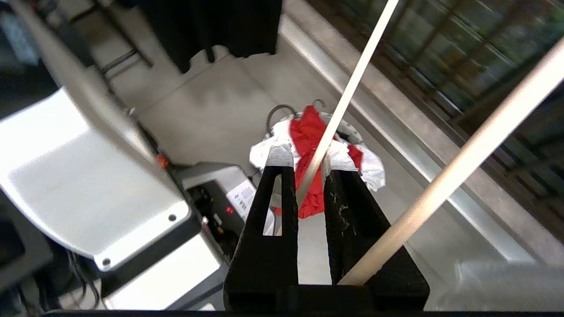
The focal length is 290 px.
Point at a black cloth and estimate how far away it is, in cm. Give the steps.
Location: (194, 24)
Opposite edges: (157, 36), (276, 36)
Apparent span = 276 - 157 = 119 px
True span ≈ 33.0 cm
Depth = focal length * true span / apparent span = 290 * 33.0 / 119 = 80.4 cm
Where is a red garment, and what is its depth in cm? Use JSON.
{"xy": [306, 128], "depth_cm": 99.3}
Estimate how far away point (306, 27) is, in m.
1.222
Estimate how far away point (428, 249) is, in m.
1.224
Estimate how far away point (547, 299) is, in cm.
56.5
